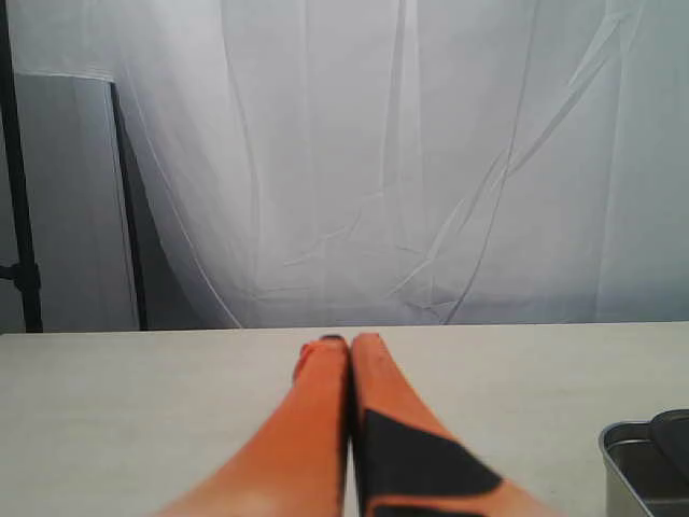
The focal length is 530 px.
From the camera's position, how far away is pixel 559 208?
0.737 metres

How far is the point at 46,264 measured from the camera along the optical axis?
30.84 inches

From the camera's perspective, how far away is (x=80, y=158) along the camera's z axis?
745mm

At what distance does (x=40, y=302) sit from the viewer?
798mm

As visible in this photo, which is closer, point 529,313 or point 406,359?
point 406,359

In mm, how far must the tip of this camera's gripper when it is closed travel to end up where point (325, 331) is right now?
605

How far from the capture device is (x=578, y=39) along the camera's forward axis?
67.4 cm

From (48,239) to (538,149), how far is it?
701mm

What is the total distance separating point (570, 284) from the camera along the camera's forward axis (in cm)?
77.0

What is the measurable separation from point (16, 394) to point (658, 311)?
0.835m

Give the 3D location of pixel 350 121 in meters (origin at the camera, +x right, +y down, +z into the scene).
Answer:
(0.010, -0.149, 0.696)

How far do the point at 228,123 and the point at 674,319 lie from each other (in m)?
0.694

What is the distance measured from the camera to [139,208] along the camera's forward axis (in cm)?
76.3

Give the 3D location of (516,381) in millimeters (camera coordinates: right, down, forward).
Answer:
(190, 162, 584)

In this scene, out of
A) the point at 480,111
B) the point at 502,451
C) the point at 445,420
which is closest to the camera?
the point at 502,451

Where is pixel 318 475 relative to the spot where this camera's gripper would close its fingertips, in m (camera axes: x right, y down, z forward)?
(-0.005, -0.002, -0.053)

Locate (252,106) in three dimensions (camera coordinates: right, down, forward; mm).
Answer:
(-117, -166, 686)

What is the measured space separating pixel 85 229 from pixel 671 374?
77.8 centimetres

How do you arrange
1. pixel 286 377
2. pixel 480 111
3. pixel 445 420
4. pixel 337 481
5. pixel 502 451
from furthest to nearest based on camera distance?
pixel 480 111, pixel 286 377, pixel 445 420, pixel 502 451, pixel 337 481

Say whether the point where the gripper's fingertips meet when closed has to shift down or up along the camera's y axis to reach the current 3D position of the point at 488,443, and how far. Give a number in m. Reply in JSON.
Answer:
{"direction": "down", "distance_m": 0.157}

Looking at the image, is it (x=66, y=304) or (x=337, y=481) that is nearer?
(x=337, y=481)

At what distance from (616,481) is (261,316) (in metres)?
0.514

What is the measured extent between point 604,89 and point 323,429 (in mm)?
735

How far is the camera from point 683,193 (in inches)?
28.74

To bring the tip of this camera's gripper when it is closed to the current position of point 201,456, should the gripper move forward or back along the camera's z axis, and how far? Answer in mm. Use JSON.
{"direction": "forward", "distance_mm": 354}

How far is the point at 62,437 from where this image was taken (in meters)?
0.500

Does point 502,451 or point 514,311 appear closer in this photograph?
point 502,451
